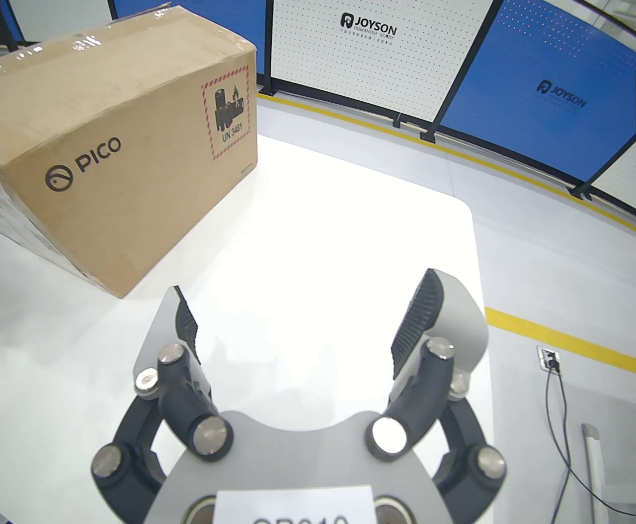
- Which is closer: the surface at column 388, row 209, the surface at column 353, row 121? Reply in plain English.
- The surface at column 388, row 209 and the surface at column 353, row 121 differ in depth, and the closer of them is the surface at column 388, row 209.
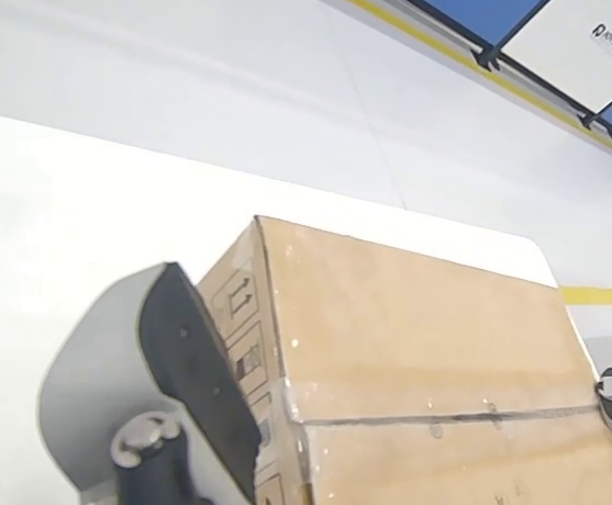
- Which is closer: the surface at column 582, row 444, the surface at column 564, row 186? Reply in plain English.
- The surface at column 582, row 444 and the surface at column 564, row 186 differ in depth, and the closer of them is the surface at column 582, row 444.
